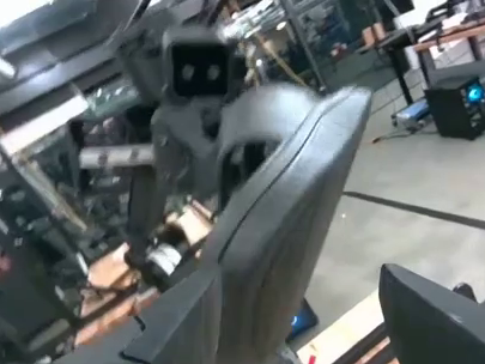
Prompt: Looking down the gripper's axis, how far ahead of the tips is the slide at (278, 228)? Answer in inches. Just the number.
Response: 1.2

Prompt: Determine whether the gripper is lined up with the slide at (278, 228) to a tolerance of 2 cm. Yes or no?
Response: yes

